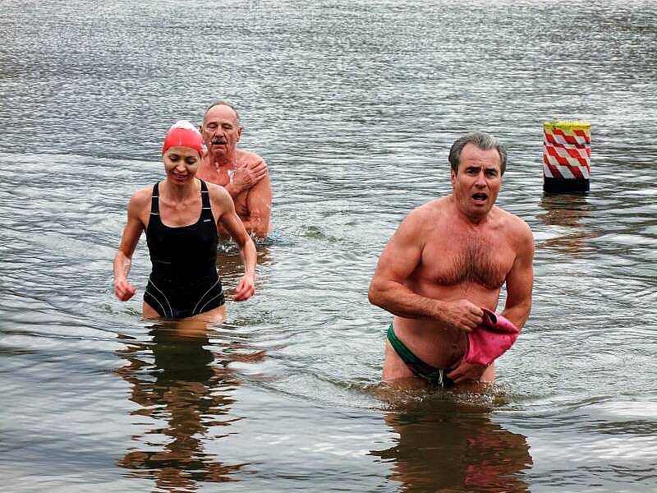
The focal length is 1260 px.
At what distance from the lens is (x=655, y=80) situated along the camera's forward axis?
2806 cm

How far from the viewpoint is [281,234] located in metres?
13.3

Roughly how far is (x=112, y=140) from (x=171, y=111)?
3751 millimetres

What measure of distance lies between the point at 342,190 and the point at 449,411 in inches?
338

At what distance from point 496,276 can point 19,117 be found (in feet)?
53.1

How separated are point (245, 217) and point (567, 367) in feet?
15.1

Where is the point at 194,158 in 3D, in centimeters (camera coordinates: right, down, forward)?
(-90, -59, 843)

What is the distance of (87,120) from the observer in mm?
21844

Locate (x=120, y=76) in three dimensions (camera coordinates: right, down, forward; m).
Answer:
(-4.79, -3.90, 28.98)

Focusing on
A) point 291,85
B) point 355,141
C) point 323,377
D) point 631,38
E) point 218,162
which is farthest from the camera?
point 631,38

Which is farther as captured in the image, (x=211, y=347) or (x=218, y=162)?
(x=218, y=162)

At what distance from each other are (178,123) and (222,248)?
3983 mm

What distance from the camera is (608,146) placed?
760 inches

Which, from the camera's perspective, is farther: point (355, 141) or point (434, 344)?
point (355, 141)

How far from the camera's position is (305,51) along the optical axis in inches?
1394

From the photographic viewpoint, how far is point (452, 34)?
42.2m

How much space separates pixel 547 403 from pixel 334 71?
22903 mm

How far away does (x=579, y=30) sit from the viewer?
43000 millimetres

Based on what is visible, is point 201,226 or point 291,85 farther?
point 291,85

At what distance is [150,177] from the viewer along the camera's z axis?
1662 cm

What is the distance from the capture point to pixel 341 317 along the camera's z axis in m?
10.2

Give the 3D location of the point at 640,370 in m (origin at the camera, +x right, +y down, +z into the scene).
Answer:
(2.15, 0.86, 8.70)

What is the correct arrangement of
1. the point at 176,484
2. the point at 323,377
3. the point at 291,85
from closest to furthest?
the point at 176,484 → the point at 323,377 → the point at 291,85
